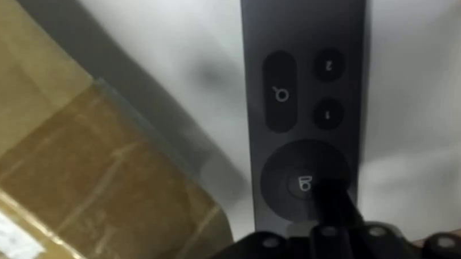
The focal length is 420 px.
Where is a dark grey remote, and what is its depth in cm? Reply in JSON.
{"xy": [302, 24], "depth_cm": 15.6}
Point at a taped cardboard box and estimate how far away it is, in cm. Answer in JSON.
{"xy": [55, 189], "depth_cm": 10.9}
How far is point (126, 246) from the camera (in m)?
0.12
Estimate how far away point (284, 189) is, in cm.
18.1
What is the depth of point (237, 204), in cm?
19.0
